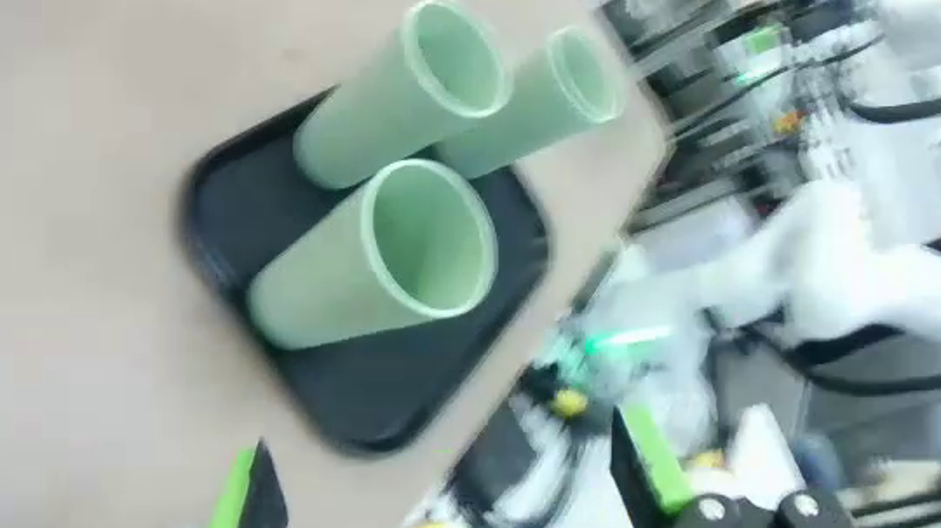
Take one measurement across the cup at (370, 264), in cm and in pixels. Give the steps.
Physical size ≈ 7.5 cm
Opposite edges: (329, 214), (420, 323)
Size in the image = √((420 − 329)² + (323 − 214)²) = 142 px
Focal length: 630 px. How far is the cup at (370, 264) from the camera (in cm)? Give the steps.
Depth = focal length × physical size / size in the image = 630 × 7.5 / 142 = 33.3 cm
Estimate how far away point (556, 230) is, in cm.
67.7
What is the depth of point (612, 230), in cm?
75.6
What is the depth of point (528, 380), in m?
0.77
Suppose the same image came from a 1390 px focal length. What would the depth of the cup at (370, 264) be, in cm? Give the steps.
Depth = focal length × physical size / size in the image = 1390 × 7.5 / 142 = 73.4 cm
